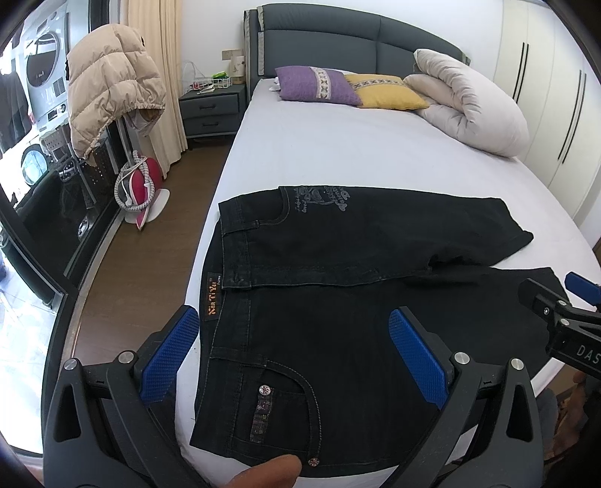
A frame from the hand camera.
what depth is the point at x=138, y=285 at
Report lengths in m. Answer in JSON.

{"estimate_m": 1.174}

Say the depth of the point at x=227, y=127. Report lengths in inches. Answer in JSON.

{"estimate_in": 79.5}

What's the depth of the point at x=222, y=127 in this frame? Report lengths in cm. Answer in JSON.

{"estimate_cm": 201.1}

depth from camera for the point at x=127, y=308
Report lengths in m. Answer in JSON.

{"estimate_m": 1.072}

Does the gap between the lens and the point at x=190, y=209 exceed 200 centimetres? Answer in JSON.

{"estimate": false}

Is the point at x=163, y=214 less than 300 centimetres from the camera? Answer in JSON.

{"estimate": true}

